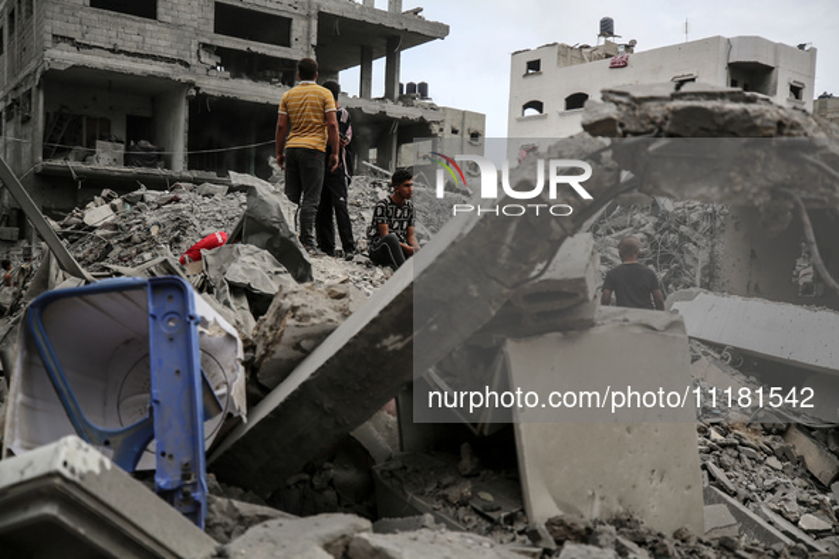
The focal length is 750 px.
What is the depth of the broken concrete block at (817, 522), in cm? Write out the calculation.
Edges: (798, 522), (833, 527)
Physical span ~ 19.0 cm
Span in pixels = sqrt((833 - 798)**2 + (527 - 522)**2) = 35 px
Depth = focal length * physical span / span in pixels = 750 * 19.0 / 35 = 407.1 cm
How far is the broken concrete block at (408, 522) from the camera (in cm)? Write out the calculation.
Edges: (373, 531), (444, 524)
Physical span ~ 23.9 cm
Span in pixels = sqrt((444 - 373)**2 + (531 - 524)**2) = 71 px
Depth = focal length * physical span / span in pixels = 750 * 23.9 / 71 = 252.5 cm
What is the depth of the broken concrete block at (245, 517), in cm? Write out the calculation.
Edges: (209, 499), (295, 516)
Physical span ~ 28.1 cm
Span in pixels = sqrt((295 - 209)**2 + (516 - 499)**2) = 88 px
Depth = focal length * physical span / span in pixels = 750 * 28.1 / 88 = 239.5 cm
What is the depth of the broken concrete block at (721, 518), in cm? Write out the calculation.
Edges: (703, 524), (739, 524)
Physical span ~ 15.2 cm
Span in pixels = 739 - 703 = 36 px
Depth = focal length * physical span / span in pixels = 750 * 15.2 / 36 = 316.7 cm
